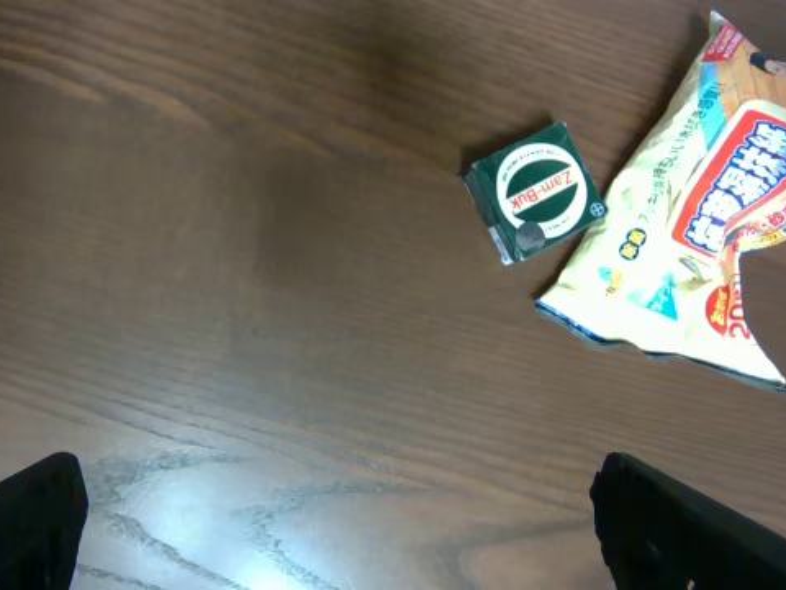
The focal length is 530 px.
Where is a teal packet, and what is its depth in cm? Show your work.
Position in the image: (529, 182)
Opposite edges: (483, 219), (585, 169)
Size in pixels = sqrt((585 - 483)^2 + (219 - 169)^2) = 114 px
True size ≈ 6.5 cm
Distance = focal length * true size / size in pixels = 530 * 6.5 / 114 = 30.2 cm
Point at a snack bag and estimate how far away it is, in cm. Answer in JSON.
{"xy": [740, 169], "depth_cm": 28.8}
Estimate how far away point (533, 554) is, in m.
0.32
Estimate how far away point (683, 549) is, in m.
0.07
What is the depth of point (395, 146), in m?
0.32
